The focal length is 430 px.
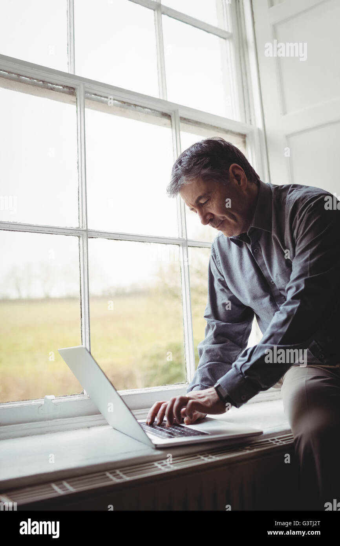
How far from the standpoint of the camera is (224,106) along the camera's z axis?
7.59 feet

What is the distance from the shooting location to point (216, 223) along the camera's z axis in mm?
1561

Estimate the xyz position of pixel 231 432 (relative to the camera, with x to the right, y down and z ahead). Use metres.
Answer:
(0.17, 0.43, 1.16)

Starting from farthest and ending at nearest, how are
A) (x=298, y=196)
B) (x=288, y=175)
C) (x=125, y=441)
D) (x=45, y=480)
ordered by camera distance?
(x=288, y=175) → (x=298, y=196) → (x=125, y=441) → (x=45, y=480)

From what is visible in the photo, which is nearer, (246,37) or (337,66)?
(337,66)

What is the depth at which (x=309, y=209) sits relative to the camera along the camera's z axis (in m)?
1.33

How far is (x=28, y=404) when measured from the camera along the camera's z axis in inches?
57.6

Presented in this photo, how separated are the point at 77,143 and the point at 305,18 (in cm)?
129

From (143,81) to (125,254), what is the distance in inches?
33.0

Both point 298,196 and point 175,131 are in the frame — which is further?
point 175,131

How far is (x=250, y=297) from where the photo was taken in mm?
1565

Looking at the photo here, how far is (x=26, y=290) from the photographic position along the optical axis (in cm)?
154

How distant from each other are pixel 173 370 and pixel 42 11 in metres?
1.60

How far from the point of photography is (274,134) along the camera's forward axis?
2.20 meters

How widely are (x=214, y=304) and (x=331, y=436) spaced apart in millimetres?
708

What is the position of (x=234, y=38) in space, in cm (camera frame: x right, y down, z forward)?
(35, -129, 235)

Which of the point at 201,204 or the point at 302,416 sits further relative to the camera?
the point at 201,204

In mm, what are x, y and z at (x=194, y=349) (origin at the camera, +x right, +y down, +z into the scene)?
(108, 337, 1884)

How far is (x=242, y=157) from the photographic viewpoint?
1598 millimetres

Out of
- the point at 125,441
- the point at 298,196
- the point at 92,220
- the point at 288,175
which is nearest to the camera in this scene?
the point at 125,441

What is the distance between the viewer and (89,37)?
1861 millimetres

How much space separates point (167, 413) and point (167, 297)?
78 centimetres

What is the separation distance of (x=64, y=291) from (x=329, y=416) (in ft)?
3.28
